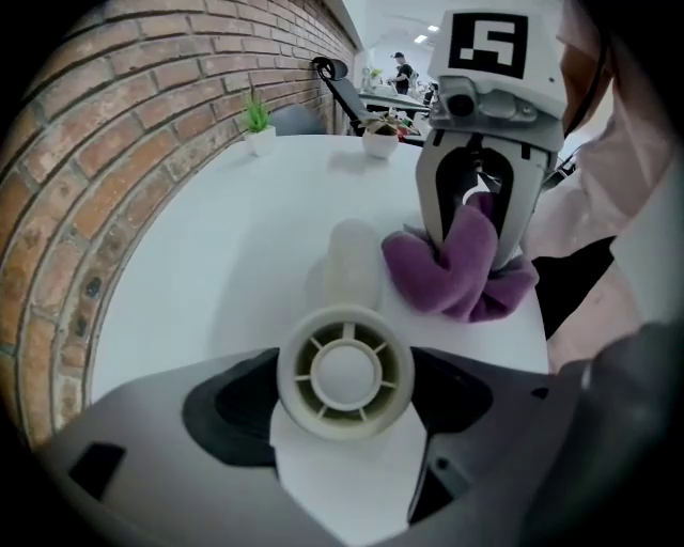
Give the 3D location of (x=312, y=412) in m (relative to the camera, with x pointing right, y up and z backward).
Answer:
(-0.016, -0.075, -0.068)

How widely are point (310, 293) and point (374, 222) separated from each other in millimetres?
103

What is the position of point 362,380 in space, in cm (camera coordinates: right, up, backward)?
(1.1, -5.8, -7.5)

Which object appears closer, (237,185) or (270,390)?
(270,390)

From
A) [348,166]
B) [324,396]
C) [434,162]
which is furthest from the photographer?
[348,166]

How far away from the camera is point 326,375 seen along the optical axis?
0.076 meters

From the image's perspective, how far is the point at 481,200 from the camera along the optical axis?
98mm

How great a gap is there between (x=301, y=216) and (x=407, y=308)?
0.481 feet

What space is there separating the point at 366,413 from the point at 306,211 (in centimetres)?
19.2

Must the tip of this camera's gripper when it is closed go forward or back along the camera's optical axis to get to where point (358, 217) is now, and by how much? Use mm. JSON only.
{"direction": "forward", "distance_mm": 65}

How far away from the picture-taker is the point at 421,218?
0.178 m

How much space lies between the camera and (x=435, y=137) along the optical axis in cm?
10.0

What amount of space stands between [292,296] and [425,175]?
0.154 m

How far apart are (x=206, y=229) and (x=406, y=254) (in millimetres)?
234

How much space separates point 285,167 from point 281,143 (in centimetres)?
12.2

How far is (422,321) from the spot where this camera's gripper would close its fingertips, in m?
0.062

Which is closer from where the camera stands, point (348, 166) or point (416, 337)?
point (416, 337)

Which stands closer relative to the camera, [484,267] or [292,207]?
[484,267]

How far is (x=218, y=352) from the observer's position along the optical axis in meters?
0.107

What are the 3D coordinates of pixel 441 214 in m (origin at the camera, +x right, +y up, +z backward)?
(0.081, 0.047, -0.115)

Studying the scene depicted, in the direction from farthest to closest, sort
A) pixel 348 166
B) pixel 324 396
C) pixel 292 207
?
pixel 348 166 → pixel 292 207 → pixel 324 396

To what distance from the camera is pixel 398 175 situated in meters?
0.218

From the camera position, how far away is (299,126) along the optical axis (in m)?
0.464

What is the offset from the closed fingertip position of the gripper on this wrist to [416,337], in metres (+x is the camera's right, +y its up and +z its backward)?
(0.052, 0.000, -0.009)

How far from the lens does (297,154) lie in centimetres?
24.9

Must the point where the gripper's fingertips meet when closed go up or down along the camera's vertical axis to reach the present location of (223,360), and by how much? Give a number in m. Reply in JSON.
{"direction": "down", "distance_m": 0.027}

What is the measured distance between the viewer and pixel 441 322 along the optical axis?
124 millimetres
